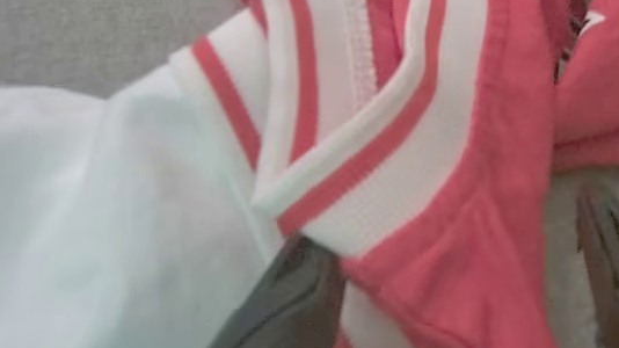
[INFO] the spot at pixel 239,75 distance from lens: 10.7 centimeters.
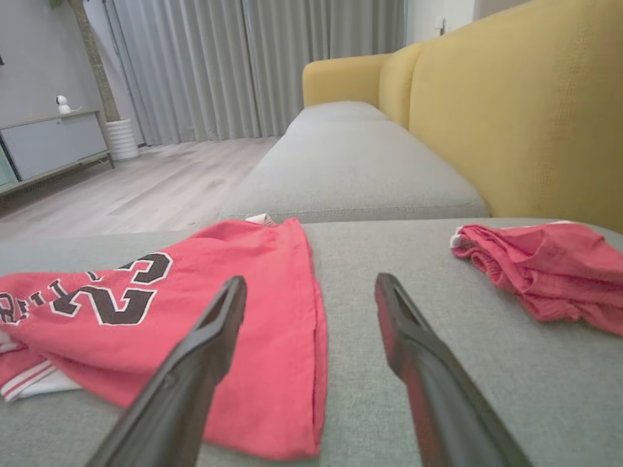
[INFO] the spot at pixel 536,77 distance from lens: 52.7 centimeters.
